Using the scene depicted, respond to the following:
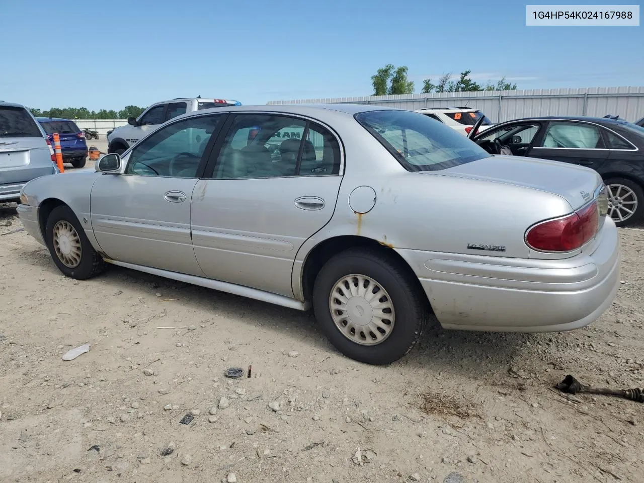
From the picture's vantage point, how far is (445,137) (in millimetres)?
3693

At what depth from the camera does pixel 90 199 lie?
446 centimetres

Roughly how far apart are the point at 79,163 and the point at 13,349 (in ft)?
46.5

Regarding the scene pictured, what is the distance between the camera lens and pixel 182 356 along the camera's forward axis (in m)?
3.41

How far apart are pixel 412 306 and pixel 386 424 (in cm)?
67

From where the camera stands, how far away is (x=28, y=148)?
7.82 meters

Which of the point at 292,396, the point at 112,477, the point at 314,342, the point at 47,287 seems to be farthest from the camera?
the point at 47,287

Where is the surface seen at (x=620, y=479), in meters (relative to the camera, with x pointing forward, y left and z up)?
(2.19, -1.28, -1.02)

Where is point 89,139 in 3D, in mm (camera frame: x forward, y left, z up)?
(31203, 14203, 6249)

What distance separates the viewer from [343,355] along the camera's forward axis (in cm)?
335

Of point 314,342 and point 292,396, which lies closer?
point 292,396

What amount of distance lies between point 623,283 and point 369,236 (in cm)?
288

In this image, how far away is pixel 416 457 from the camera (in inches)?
94.4

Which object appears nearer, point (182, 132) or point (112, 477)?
point (112, 477)

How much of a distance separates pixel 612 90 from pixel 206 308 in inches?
788

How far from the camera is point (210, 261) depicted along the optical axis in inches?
148

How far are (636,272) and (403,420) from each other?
3372mm

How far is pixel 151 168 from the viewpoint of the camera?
4.14 m

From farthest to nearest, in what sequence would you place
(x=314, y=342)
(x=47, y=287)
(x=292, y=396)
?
(x=47, y=287) → (x=314, y=342) → (x=292, y=396)

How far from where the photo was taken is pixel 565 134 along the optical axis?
720cm

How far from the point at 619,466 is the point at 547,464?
302 mm

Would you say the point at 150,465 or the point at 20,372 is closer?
the point at 150,465

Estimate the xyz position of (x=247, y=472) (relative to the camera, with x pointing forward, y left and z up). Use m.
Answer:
(2.32, 0.34, -1.05)
